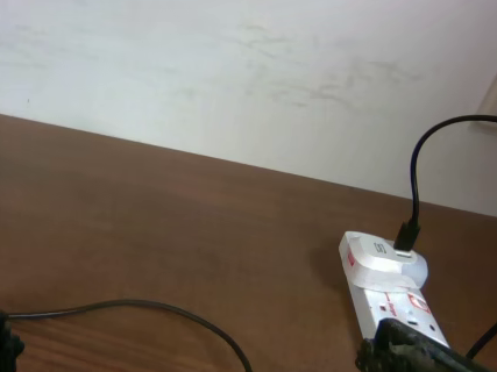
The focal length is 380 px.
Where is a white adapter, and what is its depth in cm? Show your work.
Position in the image: (385, 271)
Endpoints: (353, 300), (424, 281)
Size in the image = sqrt((424 - 353)^2 + (300 - 281)^2) = 73 px
Actual size ≈ 6.5 cm
Distance = focal length * actual size / size in the image = 380 * 6.5 / 73 = 33.8 cm
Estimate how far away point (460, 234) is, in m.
0.54
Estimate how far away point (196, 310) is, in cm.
33.1
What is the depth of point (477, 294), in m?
0.42
